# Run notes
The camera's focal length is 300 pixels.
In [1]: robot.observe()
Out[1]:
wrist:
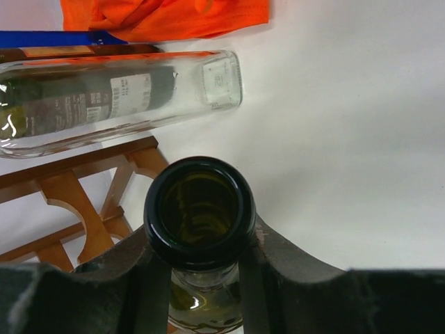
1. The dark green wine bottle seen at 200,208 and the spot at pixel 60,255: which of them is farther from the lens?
The spot at pixel 60,255
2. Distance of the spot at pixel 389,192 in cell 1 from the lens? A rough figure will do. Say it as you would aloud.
Nine inches
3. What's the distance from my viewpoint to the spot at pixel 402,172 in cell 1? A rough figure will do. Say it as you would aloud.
Eight inches
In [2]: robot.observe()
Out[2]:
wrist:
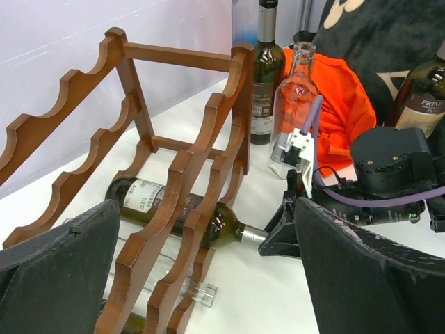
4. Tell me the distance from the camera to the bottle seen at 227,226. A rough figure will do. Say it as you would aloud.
Seventeen inches
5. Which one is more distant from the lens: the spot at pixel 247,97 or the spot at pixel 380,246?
The spot at pixel 247,97
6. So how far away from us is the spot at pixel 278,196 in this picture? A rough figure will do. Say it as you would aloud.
Twenty-two inches
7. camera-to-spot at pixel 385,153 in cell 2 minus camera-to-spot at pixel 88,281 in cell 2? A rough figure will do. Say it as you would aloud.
Eight inches
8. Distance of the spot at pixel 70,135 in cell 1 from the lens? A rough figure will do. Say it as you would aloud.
Seven inches
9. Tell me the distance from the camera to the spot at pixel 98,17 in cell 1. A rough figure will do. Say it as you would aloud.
Fourteen inches
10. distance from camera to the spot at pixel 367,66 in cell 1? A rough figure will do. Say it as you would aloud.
Eight inches
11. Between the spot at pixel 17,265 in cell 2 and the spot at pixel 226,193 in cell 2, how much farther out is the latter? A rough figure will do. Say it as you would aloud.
Nineteen inches
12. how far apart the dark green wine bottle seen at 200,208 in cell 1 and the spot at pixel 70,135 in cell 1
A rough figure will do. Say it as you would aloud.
Four inches
